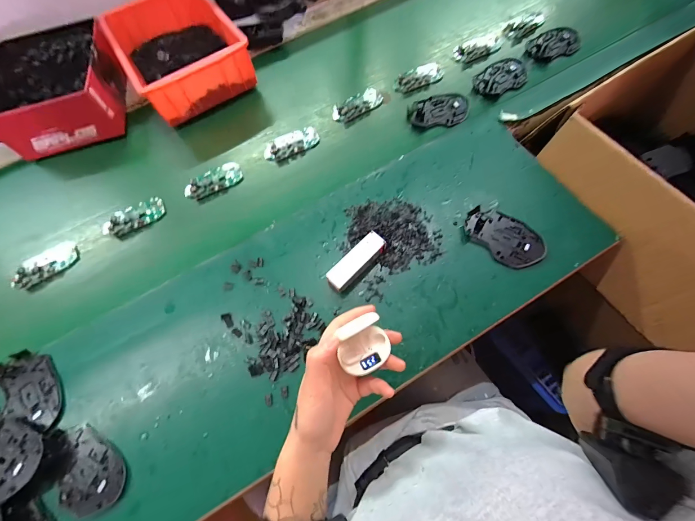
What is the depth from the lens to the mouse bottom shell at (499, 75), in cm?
58.9
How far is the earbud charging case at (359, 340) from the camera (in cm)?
31.2
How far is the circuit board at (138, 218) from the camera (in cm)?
51.7
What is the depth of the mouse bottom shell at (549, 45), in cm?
61.1
